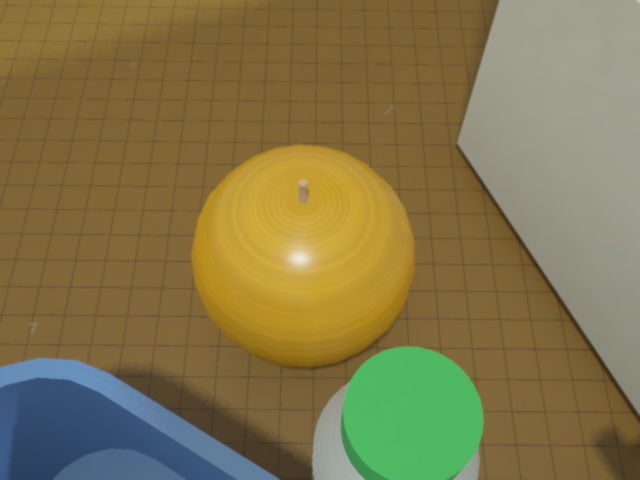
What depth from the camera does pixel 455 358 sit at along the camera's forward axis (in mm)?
273

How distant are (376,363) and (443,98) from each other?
0.210 meters

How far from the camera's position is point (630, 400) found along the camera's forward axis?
25.8cm

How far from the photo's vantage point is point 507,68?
0.840 feet

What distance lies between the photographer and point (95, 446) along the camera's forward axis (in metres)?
0.245

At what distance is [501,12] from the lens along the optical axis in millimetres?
247

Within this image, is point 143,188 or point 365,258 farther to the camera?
point 143,188

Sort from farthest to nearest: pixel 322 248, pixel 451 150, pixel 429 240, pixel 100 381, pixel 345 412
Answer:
pixel 451 150, pixel 429 240, pixel 322 248, pixel 100 381, pixel 345 412

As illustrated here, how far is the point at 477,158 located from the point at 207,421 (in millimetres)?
155

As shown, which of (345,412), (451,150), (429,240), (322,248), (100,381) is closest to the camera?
(345,412)

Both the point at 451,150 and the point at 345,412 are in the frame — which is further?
the point at 451,150

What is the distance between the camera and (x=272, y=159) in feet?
0.774

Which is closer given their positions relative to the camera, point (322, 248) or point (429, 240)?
point (322, 248)

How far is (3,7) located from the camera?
364 millimetres

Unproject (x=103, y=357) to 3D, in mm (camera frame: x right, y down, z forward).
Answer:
(-83, 45, 271)

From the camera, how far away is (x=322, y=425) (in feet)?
0.587

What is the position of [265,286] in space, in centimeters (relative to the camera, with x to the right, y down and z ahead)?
(-1.7, 1.4, 21.7)

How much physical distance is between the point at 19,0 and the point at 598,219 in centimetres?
30.4

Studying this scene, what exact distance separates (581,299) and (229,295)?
0.437 feet

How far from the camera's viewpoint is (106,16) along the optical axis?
362 millimetres

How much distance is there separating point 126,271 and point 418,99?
15.7 centimetres

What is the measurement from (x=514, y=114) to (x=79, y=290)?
0.602ft

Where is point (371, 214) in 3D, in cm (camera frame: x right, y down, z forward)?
(1.6, -0.8, 22.5)
